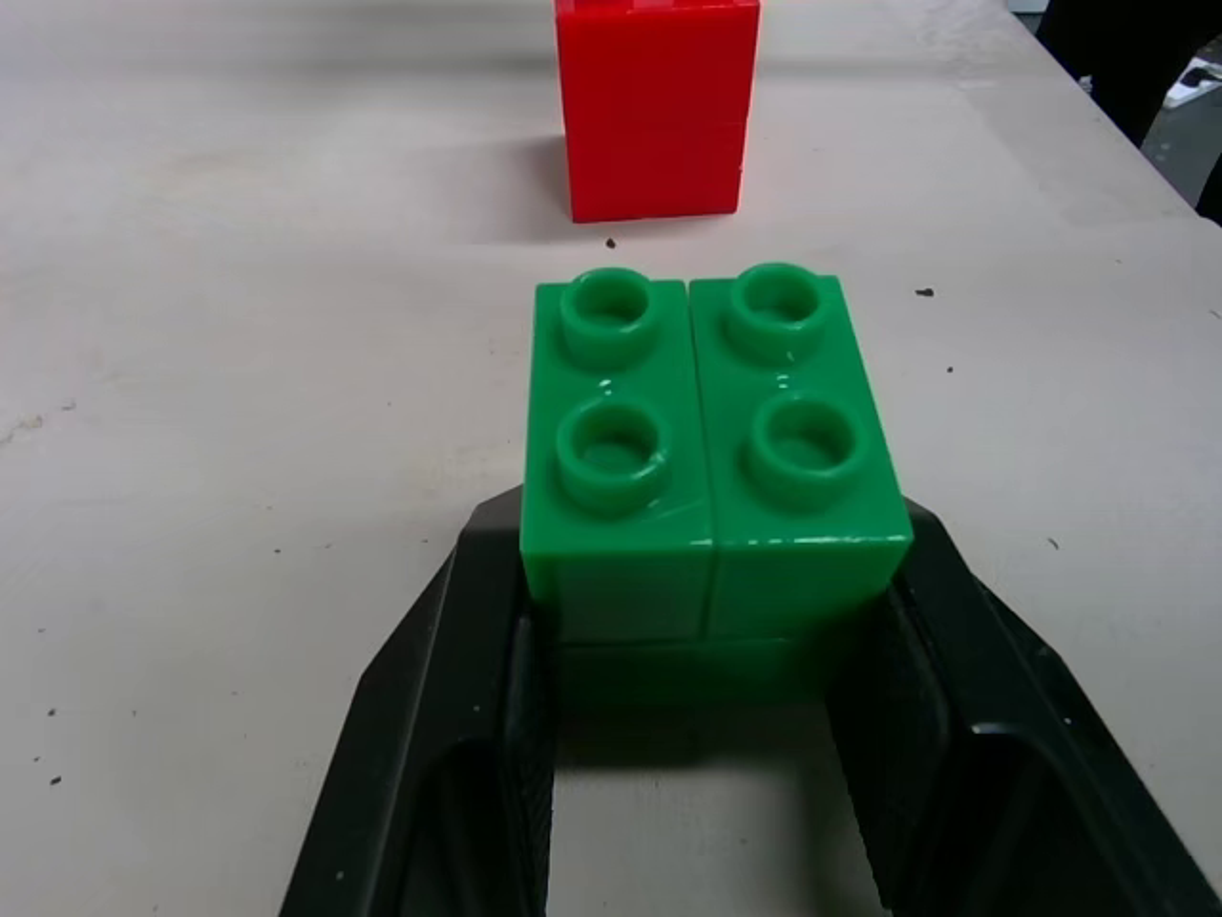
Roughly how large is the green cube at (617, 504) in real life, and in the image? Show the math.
True span ≈ 3.8 cm
Endpoints: (617, 270), (617, 640)
Span in pixels = 640 − 270 = 370 px
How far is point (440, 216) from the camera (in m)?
0.150
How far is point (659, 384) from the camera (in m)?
0.075
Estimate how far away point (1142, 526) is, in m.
0.104
